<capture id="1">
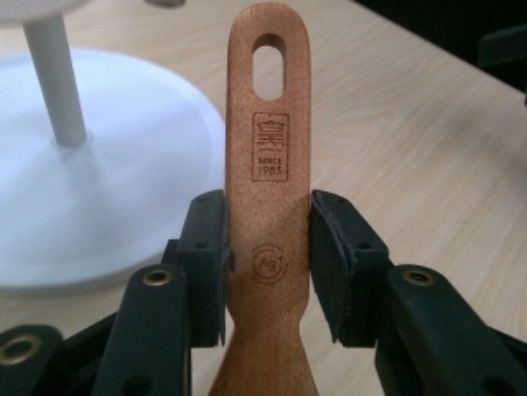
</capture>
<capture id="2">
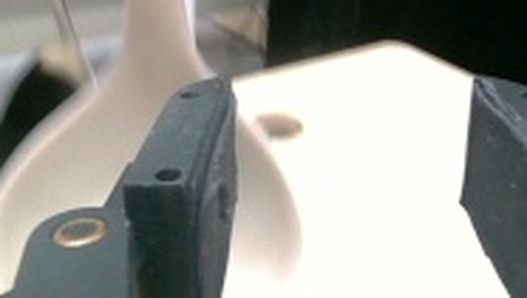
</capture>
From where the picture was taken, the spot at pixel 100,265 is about 0.064 m away.
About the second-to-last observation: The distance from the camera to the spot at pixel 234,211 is 0.092 m.
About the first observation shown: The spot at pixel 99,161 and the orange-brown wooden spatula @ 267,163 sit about 0.154 m from each other.
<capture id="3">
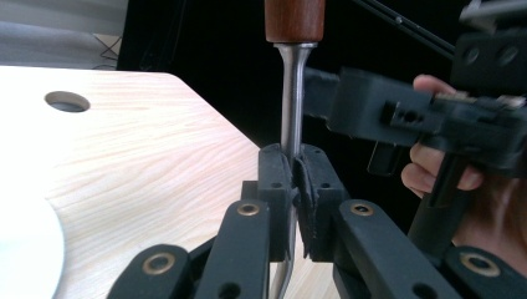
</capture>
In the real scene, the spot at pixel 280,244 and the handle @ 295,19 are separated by 0.069 m, point to point.
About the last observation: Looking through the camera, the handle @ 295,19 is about 0.083 m away.
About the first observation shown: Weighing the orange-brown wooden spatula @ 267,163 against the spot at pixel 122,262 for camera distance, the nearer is the orange-brown wooden spatula @ 267,163.
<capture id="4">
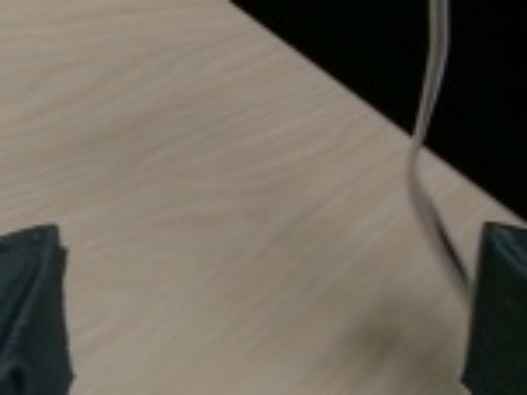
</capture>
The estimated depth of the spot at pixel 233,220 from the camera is 0.361 m.
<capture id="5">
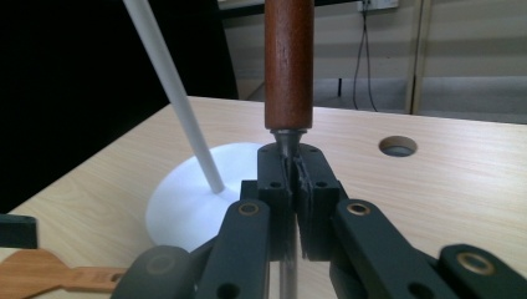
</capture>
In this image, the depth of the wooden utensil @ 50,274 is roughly 0.318 m.
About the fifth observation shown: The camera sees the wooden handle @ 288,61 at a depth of 0.095 m.
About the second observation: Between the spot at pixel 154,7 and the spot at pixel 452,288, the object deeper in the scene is the spot at pixel 452,288.
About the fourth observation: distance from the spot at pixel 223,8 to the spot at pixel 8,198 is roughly 0.310 m
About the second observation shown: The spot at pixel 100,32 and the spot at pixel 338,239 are 1.332 m apart.
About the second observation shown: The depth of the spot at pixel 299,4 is 1.480 m.
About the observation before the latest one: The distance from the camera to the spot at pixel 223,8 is 0.565 m.
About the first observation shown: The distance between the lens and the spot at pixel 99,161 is 0.210 m.
